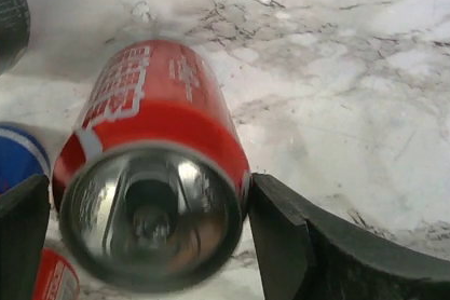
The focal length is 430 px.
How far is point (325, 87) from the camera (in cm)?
22.9
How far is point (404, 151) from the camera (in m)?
0.24
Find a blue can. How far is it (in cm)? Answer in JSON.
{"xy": [1, 155], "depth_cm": 20.2}
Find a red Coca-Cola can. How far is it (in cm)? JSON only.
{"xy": [150, 180], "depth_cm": 11.8}
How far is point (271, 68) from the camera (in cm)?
22.4
